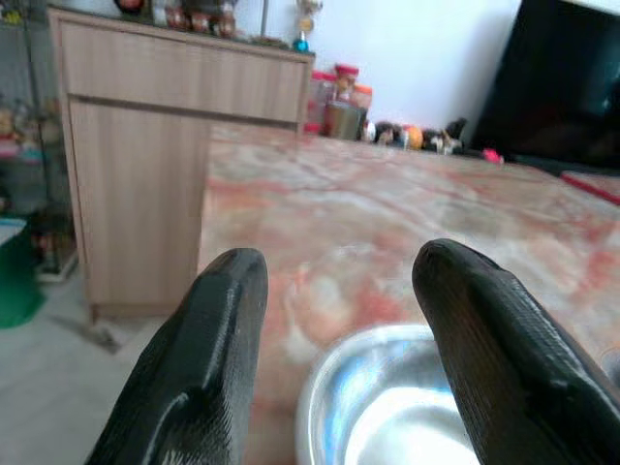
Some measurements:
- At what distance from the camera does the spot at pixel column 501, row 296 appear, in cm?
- 7.0 cm
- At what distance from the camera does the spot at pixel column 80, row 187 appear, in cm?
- 99.5 cm
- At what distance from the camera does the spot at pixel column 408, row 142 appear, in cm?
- 160.7 cm
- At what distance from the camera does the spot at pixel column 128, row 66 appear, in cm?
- 89.0 cm
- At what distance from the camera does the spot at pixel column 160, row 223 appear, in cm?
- 108.3 cm
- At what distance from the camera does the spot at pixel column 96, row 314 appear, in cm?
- 120.7 cm
